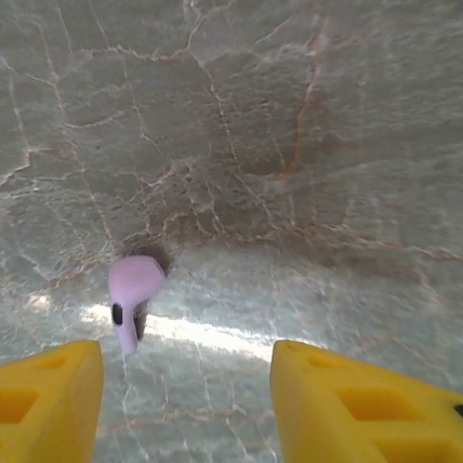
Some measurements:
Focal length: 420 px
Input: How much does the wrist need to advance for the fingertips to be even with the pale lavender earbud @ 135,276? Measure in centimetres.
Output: 2.9 centimetres
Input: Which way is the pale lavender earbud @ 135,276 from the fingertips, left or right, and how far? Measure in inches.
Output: left 0.6 inches
